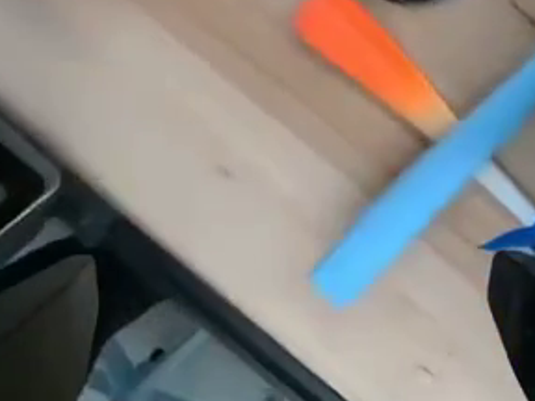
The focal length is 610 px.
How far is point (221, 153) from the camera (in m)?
0.188
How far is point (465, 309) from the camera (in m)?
0.181
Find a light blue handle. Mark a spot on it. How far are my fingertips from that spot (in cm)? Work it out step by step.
Where the fingertips would meet: pixel (310, 286), depth: about 10.9 cm
Light blue handle: pixel (396, 218), depth: about 16.2 cm
Ahead = object depth - fingertip depth = 16.2 - 10.9 = 5.3 cm
Right of the fingertips: about 2.8 cm
Down from the fingertips: about -0.9 cm
Total distance = sqrt(ahead^2 + right^2 + down^2) = sqrt(5.3^2 + 2.8^2 + (-0.9)^2) = 6.1 cm
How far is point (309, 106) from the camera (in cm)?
17.0
